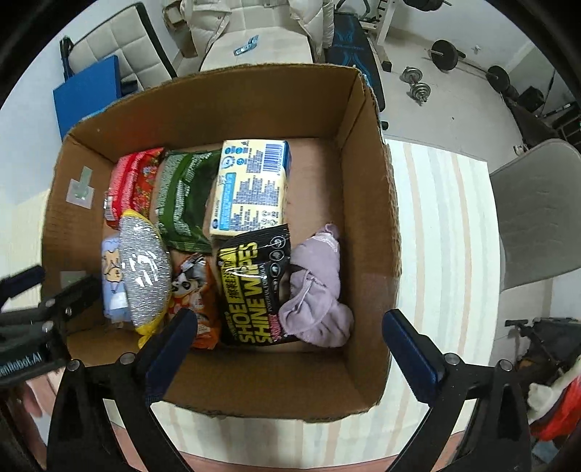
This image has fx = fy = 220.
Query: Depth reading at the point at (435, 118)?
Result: 95cm.
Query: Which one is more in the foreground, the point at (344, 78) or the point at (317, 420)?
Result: The point at (317, 420).
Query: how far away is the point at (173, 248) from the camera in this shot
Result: 22cm.
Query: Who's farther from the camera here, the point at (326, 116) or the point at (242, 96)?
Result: The point at (326, 116).
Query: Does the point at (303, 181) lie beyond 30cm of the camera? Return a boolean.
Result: False
